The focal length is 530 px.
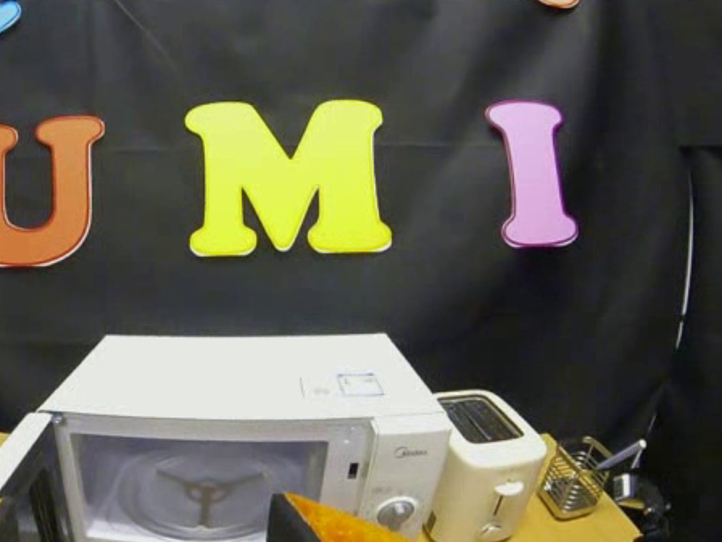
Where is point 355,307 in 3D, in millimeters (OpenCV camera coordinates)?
(-8, 69, 876)

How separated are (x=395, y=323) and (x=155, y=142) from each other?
53.2 centimetres

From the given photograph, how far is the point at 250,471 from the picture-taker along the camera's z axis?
24.74 inches

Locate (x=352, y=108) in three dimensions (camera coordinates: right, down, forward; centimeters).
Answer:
(0.1, -31.4, 86.3)

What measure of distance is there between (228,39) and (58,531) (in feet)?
2.866

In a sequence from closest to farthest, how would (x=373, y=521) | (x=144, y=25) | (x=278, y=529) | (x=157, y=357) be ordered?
(x=278, y=529) → (x=373, y=521) → (x=157, y=357) → (x=144, y=25)

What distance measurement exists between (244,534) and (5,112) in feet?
2.771

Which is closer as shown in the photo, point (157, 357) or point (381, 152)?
point (157, 357)

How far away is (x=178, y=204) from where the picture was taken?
2.617 ft

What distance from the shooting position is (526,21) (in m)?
0.903

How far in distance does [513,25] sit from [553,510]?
92.4 centimetres

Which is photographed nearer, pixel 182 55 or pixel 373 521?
pixel 373 521

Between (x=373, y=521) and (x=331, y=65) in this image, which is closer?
(x=373, y=521)

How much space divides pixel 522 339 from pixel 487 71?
21.83 inches

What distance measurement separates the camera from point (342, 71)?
0.853m

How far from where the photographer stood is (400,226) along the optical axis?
89.1 cm

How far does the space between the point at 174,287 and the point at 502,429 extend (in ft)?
1.841

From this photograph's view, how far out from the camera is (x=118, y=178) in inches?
30.16

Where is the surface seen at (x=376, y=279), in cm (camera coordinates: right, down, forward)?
(2.7, 1.7, 88.3)

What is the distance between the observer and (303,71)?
0.835 metres

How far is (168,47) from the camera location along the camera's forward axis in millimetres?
770

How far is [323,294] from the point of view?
864mm

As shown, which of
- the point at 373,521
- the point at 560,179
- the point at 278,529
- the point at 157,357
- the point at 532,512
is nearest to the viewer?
the point at 278,529
